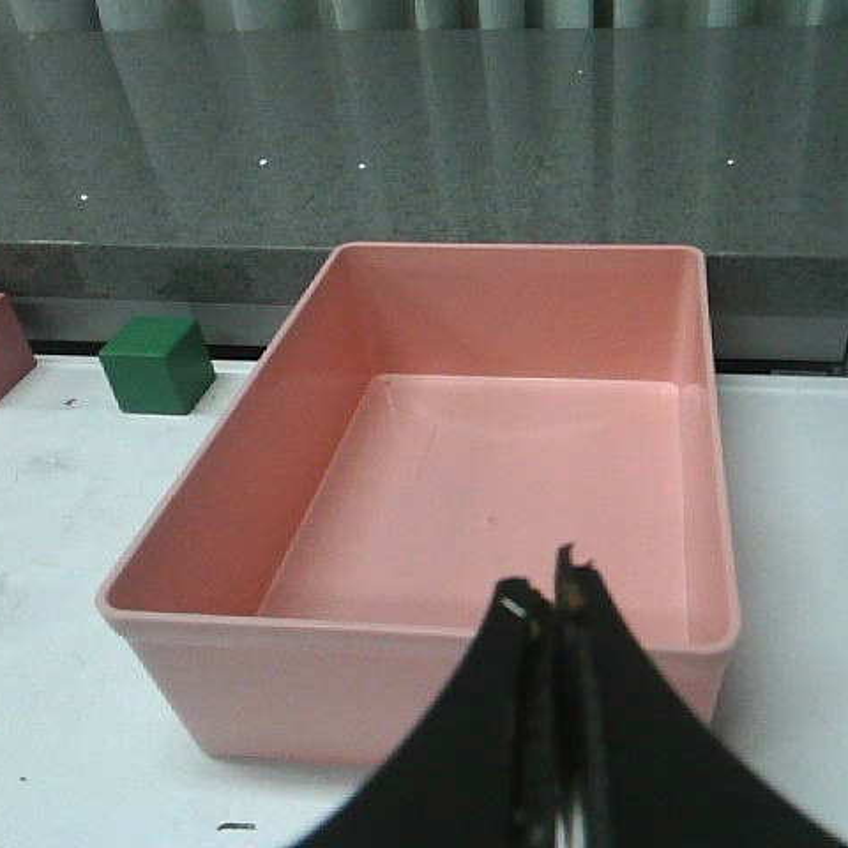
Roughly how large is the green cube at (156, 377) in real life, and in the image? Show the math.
Real span ≈ 6.6 cm
Endpoints: (156, 317), (156, 412)
Span in pixels = 412 - 317 = 95 px
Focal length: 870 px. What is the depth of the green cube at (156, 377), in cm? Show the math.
Depth = focal length · real span / span in pixels = 870 · 6.6 / 95 = 60.4 cm
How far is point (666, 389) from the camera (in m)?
0.592
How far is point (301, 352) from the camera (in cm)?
50.2
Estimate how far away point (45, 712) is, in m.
0.412
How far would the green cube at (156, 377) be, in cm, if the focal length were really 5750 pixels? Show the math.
Depth = focal length · real span / span in pixels = 5750 · 6.6 / 95 = 399.5 cm
